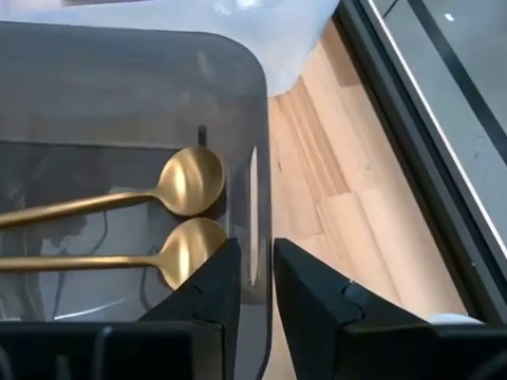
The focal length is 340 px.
**So in this frame, is the gripper off to the left or the right of the gold spoon located at (190, 186)?**
Right.

**Is your hand currently to the right of the handle located at (35, 214)? (yes/no)**
Yes.

